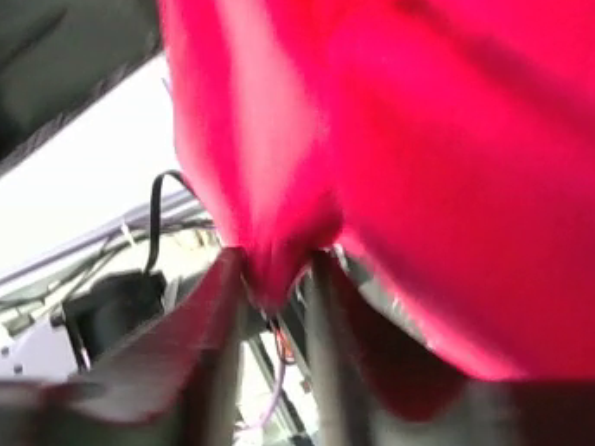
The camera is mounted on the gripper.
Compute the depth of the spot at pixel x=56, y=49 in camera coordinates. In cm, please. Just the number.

17.9

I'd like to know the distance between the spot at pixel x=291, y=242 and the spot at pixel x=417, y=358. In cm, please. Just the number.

5.2

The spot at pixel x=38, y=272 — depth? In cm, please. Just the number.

81.4

